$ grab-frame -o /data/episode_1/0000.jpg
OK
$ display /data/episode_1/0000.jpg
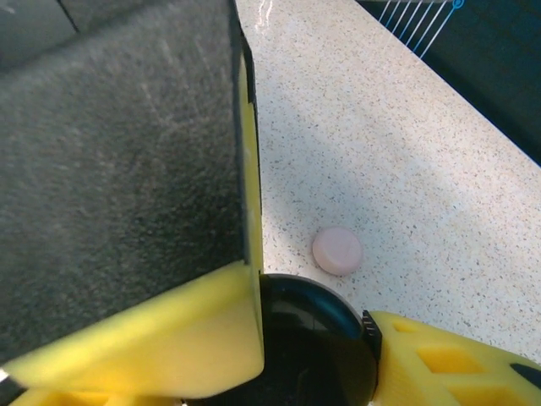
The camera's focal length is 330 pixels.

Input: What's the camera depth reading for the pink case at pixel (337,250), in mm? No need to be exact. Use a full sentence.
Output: The camera sees the pink case at pixel (337,250) at a depth of 319 mm.
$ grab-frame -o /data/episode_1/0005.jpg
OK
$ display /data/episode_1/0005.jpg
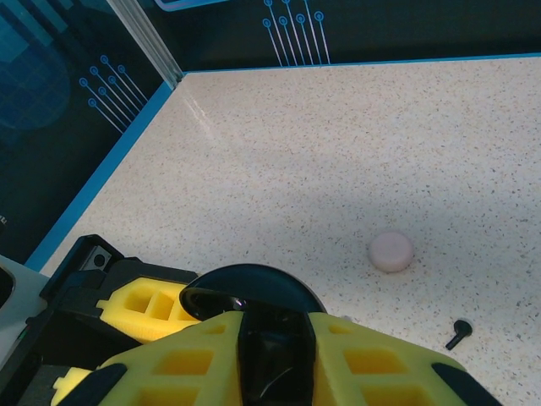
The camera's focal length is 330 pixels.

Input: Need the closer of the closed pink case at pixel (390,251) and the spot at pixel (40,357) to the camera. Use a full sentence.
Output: Out of the closed pink case at pixel (390,251) and the spot at pixel (40,357), closest to the camera is the spot at pixel (40,357).
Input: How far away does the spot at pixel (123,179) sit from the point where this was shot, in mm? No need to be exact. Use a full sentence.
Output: The camera is separated from the spot at pixel (123,179) by 671 mm.
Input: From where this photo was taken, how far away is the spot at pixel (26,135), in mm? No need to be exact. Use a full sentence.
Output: From the lens, the spot at pixel (26,135) is about 624 mm away.
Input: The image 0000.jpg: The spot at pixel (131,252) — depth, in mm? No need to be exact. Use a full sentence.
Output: Measured from the camera, the spot at pixel (131,252) is 44 mm away.
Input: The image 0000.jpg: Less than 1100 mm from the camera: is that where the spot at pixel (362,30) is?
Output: Yes.
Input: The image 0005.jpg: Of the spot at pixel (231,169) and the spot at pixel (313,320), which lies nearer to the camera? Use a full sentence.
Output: In the depth comparison of the spot at pixel (231,169) and the spot at pixel (313,320), the closer one is the spot at pixel (313,320).
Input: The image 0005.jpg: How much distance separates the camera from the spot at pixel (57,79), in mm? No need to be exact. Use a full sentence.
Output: In camera coordinates, the spot at pixel (57,79) has a depth of 652 mm.
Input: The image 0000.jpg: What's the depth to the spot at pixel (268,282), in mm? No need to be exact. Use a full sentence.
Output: From the lens, the spot at pixel (268,282) is about 77 mm away.
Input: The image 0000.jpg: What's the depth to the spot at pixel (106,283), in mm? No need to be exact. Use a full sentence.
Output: The spot at pixel (106,283) lies at roughly 44 mm from the camera.
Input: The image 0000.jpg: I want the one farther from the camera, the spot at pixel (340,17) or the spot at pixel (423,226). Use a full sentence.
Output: Of the spot at pixel (340,17) and the spot at pixel (423,226), the one with the larger depth is the spot at pixel (340,17).
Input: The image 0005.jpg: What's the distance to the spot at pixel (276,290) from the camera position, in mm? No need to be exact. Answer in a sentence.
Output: The distance between the camera and the spot at pixel (276,290) comes out to 94 mm.
